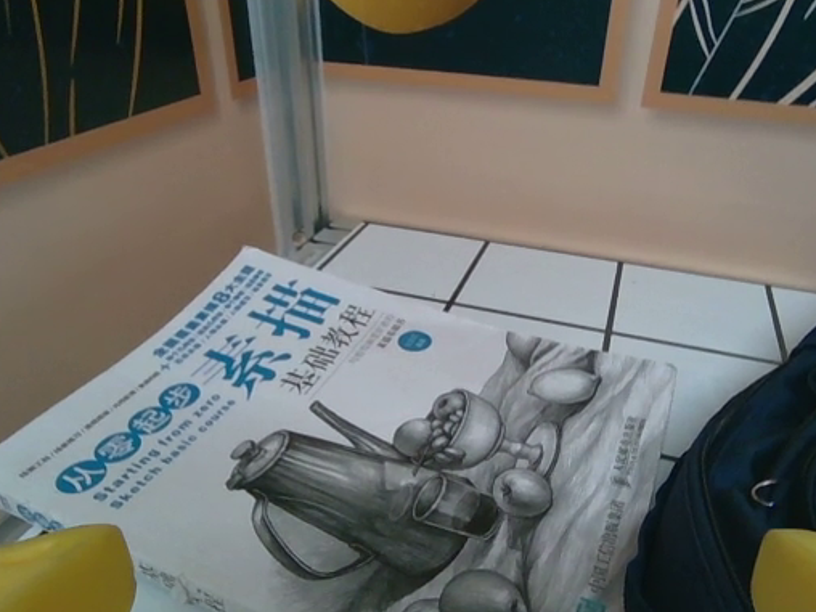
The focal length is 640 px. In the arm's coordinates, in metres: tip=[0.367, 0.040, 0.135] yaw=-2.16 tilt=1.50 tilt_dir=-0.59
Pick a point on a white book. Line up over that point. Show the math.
White book: at (359, 450)
Going straight down, the gripper lands: below the picture
Offset right in the picture ≈ -0.032 m
Offset up in the picture ≈ 0.143 m
Picture right, in the arm's axes = (cos(yaw), sin(yaw)) = (cos(-2.16), sin(-2.16)) = (-0.556, -0.831)
Picture up, in the arm's axes = (-sin(yaw), cos(yaw)) = (0.831, -0.556)
Move = offset right × picture right + offset up × picture up = -0.032 × (-0.556, -0.831) + 0.143 × (0.831, -0.556) = (0.137, -0.053) m
Goal = tip + move = (0.367, 0.040) + (0.137, -0.053) = (0.504, -0.013) m
Distance to move = √(0.137² + (-0.053)²) = 0.147 m
Already lined up (within 0.02 m)? 0.147 ≥ 0.02, so no
